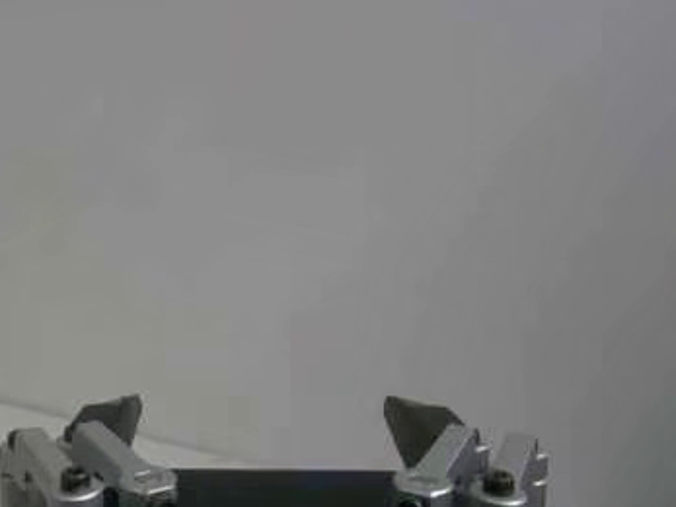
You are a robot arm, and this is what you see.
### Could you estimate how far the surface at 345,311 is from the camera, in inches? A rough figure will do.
22 in.

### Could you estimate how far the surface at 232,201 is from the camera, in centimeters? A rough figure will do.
54 cm.

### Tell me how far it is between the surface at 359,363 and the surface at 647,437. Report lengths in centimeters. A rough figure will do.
23 cm.

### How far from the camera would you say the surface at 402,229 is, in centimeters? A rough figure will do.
53 cm.

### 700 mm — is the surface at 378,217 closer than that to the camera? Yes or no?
Yes.

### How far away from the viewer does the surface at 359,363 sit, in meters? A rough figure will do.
0.55 m.

